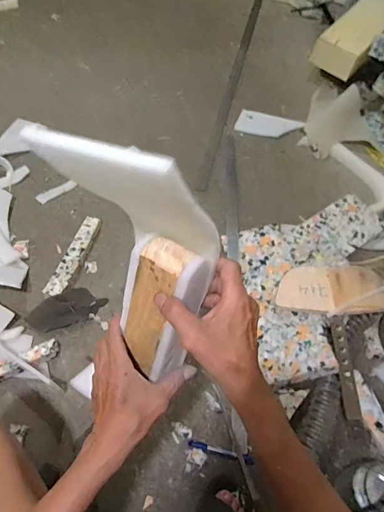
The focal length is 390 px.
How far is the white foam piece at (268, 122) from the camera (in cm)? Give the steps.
Endpoints: (237, 118), (302, 129)
Actual size ≈ 23.4 cm
Size in the image = √((302 - 237)² + (129 - 118)²) = 66 px
Distance from the camera = focal length · actual size / size in the image = 390 · 23.4 / 66 = 138.3 cm
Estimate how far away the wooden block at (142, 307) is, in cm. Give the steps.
Endpoints: (173, 242), (137, 368)
Actual size ≈ 14.7 cm
Size in the image = √((173 - 137)² + (368 - 242)²) = 131 px
Distance from the camera = focal length · actual size / size in the image = 390 · 14.7 / 131 = 43.8 cm
